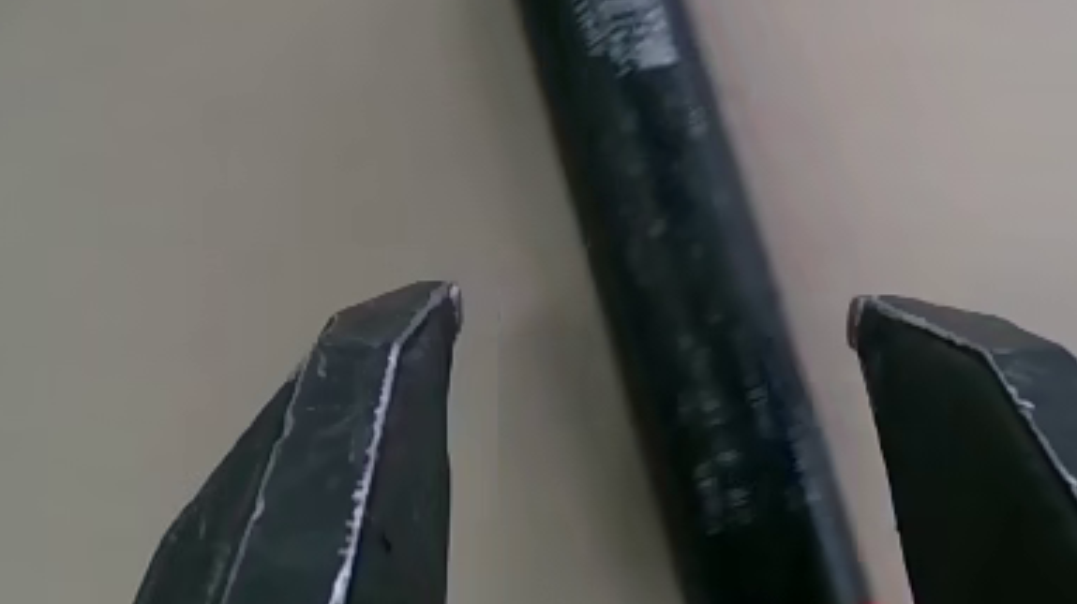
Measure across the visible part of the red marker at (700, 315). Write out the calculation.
Actual size ≈ 1.9 cm
Opposite edges: (610, 343), (777, 292)
Size in the image = sqrt((777 - 610)^2 + (343 - 292)^2) = 175 px
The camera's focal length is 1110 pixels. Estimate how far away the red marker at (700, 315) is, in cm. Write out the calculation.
Depth = focal length * actual size / size in the image = 1110 * 1.9 / 175 = 12.1 cm
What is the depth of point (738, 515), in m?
0.11
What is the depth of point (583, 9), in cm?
12.4
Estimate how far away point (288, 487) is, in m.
0.07
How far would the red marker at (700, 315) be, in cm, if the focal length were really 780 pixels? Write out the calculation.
Depth = focal length * actual size / size in the image = 780 * 1.9 / 175 = 8.5 cm
